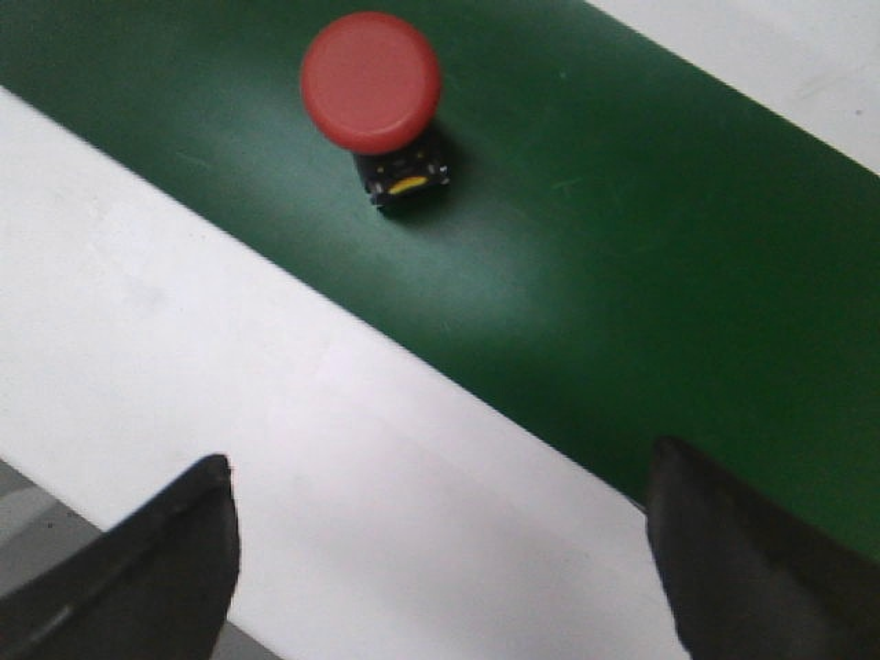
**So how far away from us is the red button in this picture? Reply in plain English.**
The distance between the lens and the red button is 18.1 centimetres.

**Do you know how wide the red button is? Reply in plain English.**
A gripper closing on the red button needs an opening of about 3.7 centimetres.

